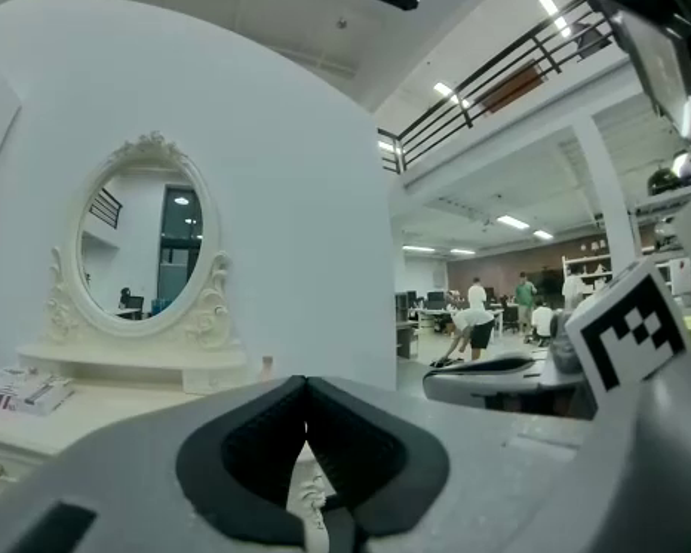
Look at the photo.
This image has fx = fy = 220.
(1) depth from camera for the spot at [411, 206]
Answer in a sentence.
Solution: The camera is 13.2 feet from the spot at [411, 206].
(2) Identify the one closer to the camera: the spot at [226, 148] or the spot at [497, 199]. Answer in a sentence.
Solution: It's the spot at [226, 148].
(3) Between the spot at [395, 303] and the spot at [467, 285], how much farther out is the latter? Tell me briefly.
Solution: Close to 15.1 feet.
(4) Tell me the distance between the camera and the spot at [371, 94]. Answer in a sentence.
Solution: It's 13.5 feet away.
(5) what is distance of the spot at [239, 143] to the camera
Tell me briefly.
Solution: 2.4 feet from the camera.
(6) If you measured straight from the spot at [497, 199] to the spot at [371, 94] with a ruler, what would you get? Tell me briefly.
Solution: ~11.2 feet
